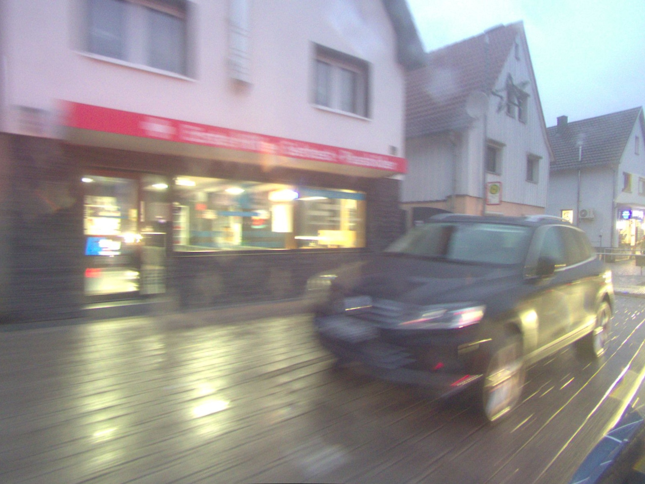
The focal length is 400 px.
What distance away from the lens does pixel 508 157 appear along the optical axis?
1635cm

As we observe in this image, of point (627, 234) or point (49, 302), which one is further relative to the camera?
point (627, 234)

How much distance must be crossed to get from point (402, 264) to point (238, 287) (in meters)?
4.42

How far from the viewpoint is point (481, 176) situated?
590 inches

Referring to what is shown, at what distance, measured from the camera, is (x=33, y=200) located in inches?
216

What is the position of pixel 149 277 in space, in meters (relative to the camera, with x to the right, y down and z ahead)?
(-3.08, 0.61, 6.93)

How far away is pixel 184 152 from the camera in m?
6.63

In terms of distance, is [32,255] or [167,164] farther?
[167,164]

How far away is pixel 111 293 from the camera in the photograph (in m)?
6.53

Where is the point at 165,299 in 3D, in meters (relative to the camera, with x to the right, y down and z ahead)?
(-2.72, 0.95, 6.77)

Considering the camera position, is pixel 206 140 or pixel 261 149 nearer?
pixel 206 140

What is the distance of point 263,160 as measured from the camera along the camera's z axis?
754 cm

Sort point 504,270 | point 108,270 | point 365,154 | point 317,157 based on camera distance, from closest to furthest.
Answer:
point 504,270 < point 108,270 < point 317,157 < point 365,154

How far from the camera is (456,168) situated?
14.6 meters

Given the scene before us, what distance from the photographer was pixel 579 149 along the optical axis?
101 feet

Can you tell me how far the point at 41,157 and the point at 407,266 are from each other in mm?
5333

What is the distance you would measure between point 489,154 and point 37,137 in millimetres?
14682

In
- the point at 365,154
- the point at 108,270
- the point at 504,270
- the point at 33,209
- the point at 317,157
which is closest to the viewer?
the point at 504,270

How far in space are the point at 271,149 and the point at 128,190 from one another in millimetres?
2545

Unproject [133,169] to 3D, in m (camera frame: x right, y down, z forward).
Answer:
(-3.21, -1.18, 6.57)

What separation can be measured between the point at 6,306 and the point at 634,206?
118 ft

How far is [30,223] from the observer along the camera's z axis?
5.44 m

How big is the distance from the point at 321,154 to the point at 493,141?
1038 cm
